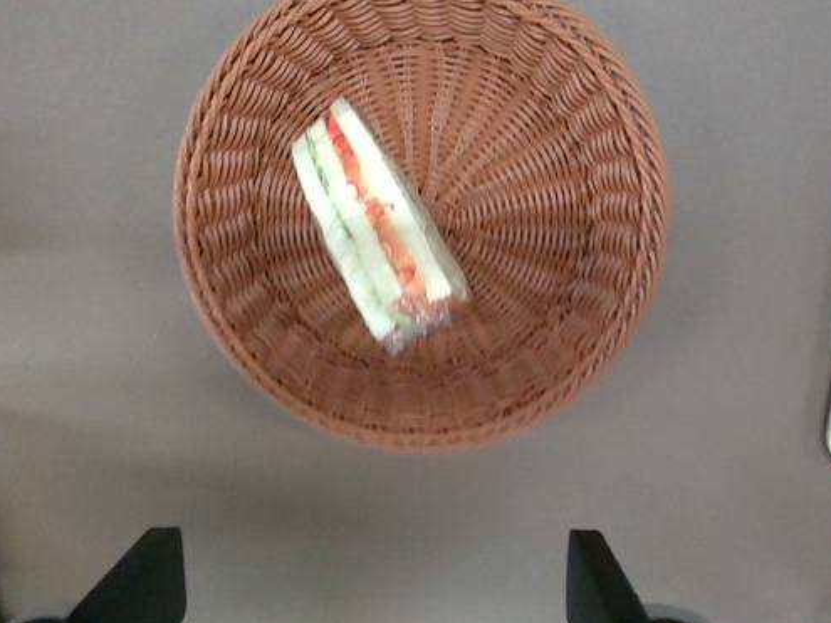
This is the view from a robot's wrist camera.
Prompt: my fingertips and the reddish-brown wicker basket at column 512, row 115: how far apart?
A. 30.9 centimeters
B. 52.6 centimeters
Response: A.

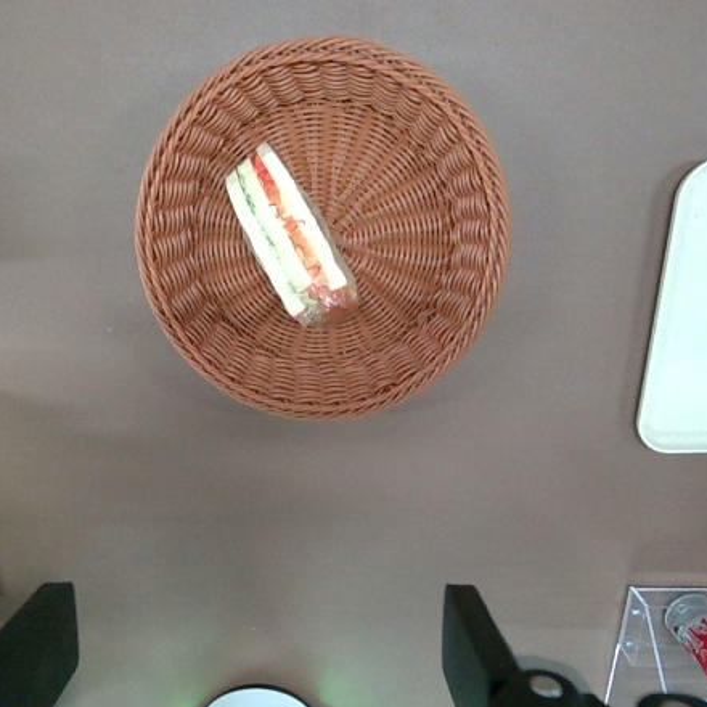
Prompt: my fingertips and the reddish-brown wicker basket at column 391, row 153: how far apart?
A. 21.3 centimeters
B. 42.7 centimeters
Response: B.

